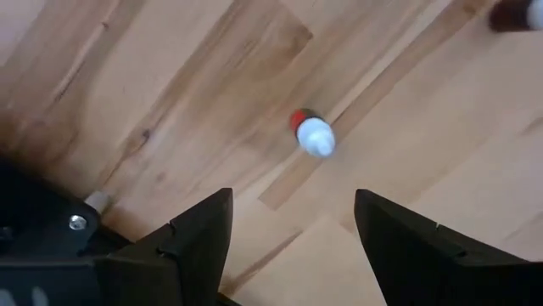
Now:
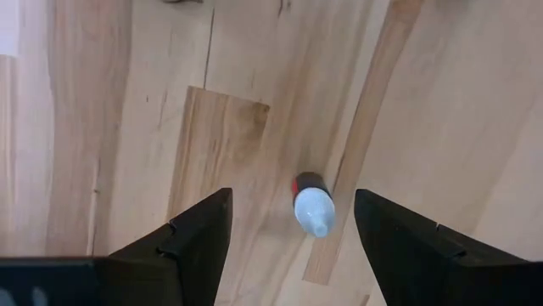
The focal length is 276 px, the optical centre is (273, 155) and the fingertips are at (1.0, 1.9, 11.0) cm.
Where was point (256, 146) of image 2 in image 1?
[283, 65]
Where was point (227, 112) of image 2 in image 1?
[273, 22]
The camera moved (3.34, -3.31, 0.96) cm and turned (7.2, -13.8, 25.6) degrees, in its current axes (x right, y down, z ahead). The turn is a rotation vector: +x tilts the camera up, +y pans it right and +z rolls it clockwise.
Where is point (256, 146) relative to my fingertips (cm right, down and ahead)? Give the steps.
Same point in image 1: (283, 65)
Lens distortion: small
Without the rotation = (283, 65) rotated by (-7.2, 13.8, -25.6) degrees = (315, 90)
Shift in x = 315 − 256 = 59 px
Pixels from centre = 315 − 273 = 42 px
Depth = (focal length × move right − pixels from centre × move ahead) ÷ shift = (276 × 3.34 − 42 × 0.96) ÷ 59 = (921.84 − 40.32) ÷ 59 = 881.52 ÷ 59 = 14.9 cm
Right of the camera = (x − centre x) × depth ÷ focal length = (256 − 273) × 14.9 ÷ 276 = -0.9 cm
Down from the camera = (y − centre y) × depth ÷ focal length = (146 − 155) × 14.9 ÷ 276 = -0.5 cm
From the fingertips = (right, down, depth) − fingertips = (-0.9, -0.5, 14.9) − (1.0, 1.9, 11.0) = (-1.9, -2.4, 3.9) cm
Would the fingertips close on that exact spot? no
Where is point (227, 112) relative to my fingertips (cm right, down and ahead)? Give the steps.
Same point in image 1: (273, 22)
Lens distortion: small
Without the rotation = (273, 22) rotated by (-7.2, 13.8, -25.6) degrees = (289, 59)
Shift in x = 289 − 227 = 62 px
Pixels from centre = 289 − 273 = 16 px
Depth = (focal length × move right − pixels from centre × move ahead) ÷ shift = (276 × 3.34 − 16 × 0.96) ÷ 62 = (921.84 − 15.36) ÷ 62 = 906.48 ÷ 62 = 14.6 cm
Right of the camera = (x − centre x) × depth ÷ focal length = (227 − 273) × 14.6 ÷ 276 = -2.4 cm
Down from the camera = (y − centre y) × depth ÷ focal length = (112 − 155) × 14.6 ÷ 276 = -2.3 cm
From the fingertips = (right, down, depth) − fingertips = (-2.4, -2.3, 14.6) − (1.0, 1.9, 11.0) = (-3.4, -4.2, 3.6) cm
Would the fingertips close on that exact spot? no
